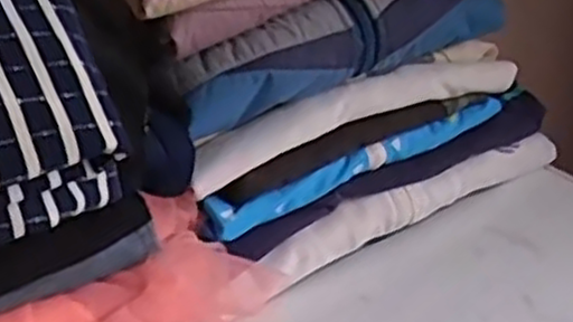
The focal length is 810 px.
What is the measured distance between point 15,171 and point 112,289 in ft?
0.402

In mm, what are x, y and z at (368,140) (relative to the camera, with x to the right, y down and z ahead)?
(56, -14, 543)

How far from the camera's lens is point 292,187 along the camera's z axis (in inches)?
20.14

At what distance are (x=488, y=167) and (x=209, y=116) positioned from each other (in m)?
0.267

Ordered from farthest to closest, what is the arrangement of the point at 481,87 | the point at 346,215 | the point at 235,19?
the point at 481,87 → the point at 346,215 → the point at 235,19

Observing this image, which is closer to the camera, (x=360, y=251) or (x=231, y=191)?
(x=231, y=191)

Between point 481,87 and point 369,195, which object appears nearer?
point 369,195

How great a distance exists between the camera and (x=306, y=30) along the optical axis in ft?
1.555

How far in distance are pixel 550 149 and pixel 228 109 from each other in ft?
1.033

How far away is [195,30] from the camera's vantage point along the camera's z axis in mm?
430

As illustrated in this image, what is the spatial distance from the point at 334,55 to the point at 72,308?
0.209 meters

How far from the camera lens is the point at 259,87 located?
0.460 m

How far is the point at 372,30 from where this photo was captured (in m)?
0.500

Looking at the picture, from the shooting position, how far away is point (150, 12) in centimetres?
39.9

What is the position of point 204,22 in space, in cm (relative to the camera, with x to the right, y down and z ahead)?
(-4.3, -7.4, 43.1)

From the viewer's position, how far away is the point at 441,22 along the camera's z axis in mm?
530

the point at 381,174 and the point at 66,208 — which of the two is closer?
the point at 66,208

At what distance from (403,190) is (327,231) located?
65mm

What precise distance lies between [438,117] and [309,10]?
156 millimetres

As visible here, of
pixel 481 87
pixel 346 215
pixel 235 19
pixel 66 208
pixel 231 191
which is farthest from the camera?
pixel 481 87

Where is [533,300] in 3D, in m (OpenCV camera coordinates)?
(0.160, 0.090, 0.517)

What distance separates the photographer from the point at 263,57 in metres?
0.453

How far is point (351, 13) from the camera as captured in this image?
1.625ft
